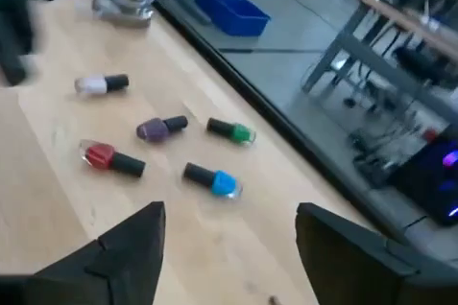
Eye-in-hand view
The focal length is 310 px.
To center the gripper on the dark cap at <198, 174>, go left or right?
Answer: Confirmed: left.
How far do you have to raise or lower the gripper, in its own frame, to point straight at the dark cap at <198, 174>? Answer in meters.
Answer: It's 0.07m down in the gripper's frame.
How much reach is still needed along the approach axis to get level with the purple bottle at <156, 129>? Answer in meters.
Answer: The purple bottle at <156, 129> is 0.23m ahead.
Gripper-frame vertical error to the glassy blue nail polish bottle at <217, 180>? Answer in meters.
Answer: It's 0.07m down in the gripper's frame.
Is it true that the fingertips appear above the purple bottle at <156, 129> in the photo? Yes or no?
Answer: No.
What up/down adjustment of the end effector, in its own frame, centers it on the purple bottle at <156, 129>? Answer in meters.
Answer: It's 0.03m down.
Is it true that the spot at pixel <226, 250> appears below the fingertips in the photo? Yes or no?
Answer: Yes.
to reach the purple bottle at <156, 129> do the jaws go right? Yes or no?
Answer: no
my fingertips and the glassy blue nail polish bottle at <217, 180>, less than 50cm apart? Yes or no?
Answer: yes
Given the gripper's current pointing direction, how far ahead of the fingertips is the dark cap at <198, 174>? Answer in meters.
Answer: Estimated 0.19m.
